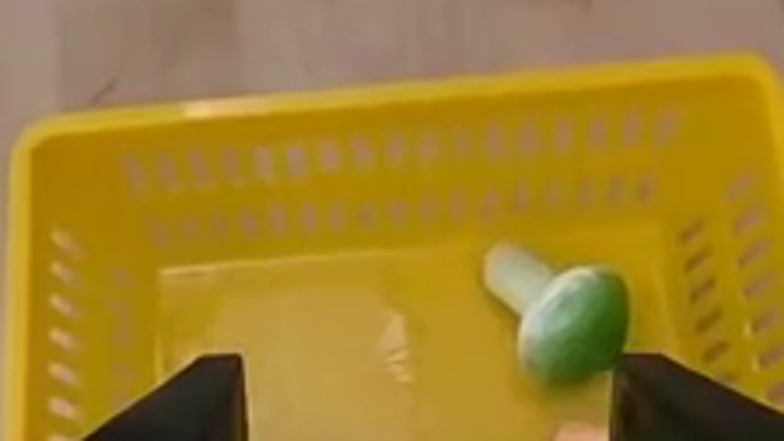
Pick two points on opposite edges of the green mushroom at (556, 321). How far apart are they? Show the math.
Actual size: about 2.4 cm
Opposite edges: (556, 271), (556, 383)
Size in the image = 383 - 271 = 112 px
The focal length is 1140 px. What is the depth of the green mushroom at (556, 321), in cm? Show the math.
Depth = focal length * actual size / size in the image = 1140 * 2.4 / 112 = 24.4 cm
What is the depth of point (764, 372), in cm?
22.1
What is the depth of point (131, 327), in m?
0.256
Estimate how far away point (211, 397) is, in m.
0.094
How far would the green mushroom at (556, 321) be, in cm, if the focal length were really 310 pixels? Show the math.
Depth = focal length * actual size / size in the image = 310 * 2.4 / 112 = 6.6 cm
